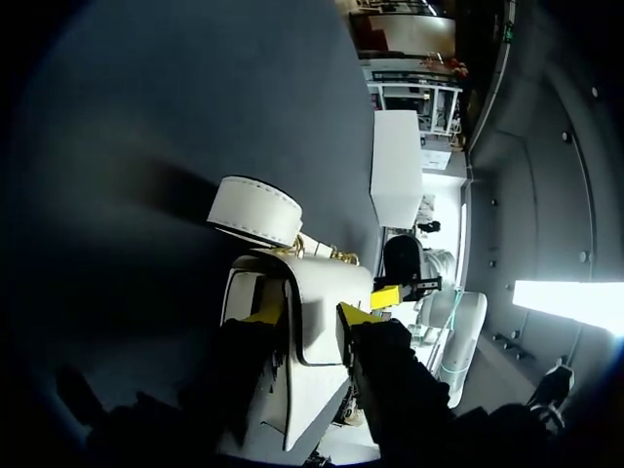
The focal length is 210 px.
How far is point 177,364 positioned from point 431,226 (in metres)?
5.374

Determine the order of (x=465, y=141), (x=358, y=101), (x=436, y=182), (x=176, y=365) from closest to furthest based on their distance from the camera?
(x=176, y=365) < (x=358, y=101) < (x=465, y=141) < (x=436, y=182)

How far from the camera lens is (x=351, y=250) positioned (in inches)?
16.01

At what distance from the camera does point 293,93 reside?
0.160m

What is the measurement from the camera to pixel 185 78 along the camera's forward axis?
0.224ft

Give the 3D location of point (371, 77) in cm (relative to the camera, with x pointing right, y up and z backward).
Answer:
(91.1, 234.4, -237.6)

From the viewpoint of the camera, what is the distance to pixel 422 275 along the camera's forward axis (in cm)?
30.8

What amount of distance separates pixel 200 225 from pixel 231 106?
0.242ft

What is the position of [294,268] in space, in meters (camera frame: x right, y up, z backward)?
(-0.009, -0.020, -0.112)

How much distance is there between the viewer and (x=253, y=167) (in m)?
0.130

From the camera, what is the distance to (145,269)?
0.227ft

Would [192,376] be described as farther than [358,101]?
No

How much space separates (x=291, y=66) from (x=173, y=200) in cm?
16.4

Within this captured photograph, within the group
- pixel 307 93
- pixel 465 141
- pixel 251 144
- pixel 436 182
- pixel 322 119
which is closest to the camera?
pixel 251 144

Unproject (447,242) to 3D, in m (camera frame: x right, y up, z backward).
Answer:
(3.767, -0.269, -4.864)

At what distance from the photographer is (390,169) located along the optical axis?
1.805 ft

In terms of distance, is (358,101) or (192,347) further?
(358,101)

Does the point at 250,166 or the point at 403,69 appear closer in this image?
the point at 250,166

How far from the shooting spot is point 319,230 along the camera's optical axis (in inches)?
9.66

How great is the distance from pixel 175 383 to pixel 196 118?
14.7 centimetres

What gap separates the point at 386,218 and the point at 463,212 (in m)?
5.591

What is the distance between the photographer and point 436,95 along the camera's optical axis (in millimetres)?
2149

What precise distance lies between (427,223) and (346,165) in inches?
205.99
